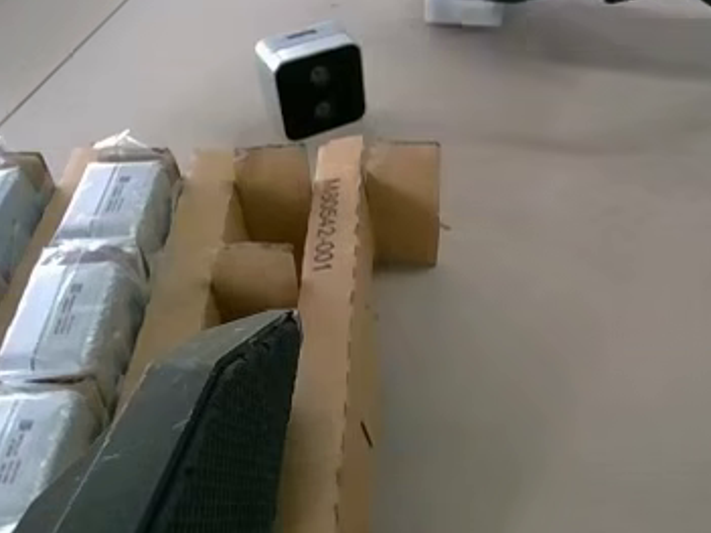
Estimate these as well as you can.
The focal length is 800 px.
Let me know the depth of pixel 199,292. -> About 9.5 inches.
What's the depth to pixel 610,432? -> About 9.0 inches.
what is distance of pixel 511,258 to the camera -> About 11.2 inches.
6 inches — is pixel 691,205 closer than that to the camera? -> No.
